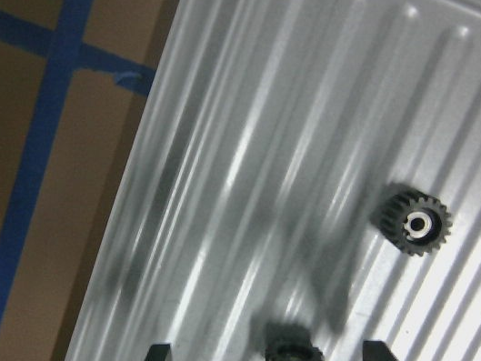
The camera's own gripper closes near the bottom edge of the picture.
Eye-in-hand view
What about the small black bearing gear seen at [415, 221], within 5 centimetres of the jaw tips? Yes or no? No
